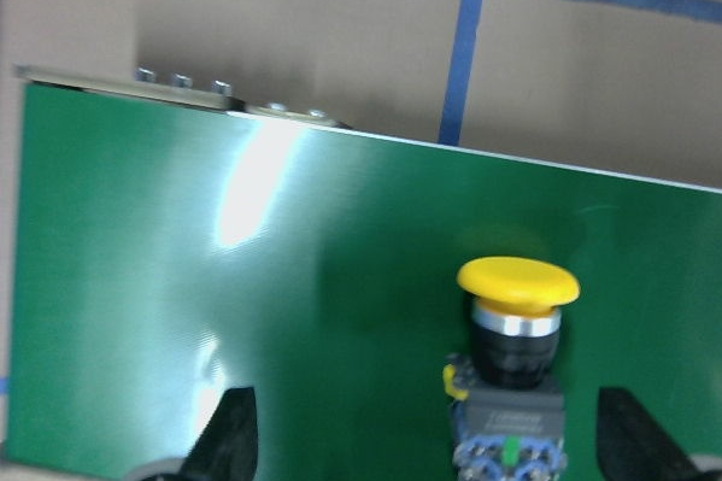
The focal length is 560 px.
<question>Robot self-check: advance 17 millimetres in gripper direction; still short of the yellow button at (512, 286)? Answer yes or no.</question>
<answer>yes</answer>
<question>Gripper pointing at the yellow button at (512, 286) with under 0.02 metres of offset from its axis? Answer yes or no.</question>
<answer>no</answer>
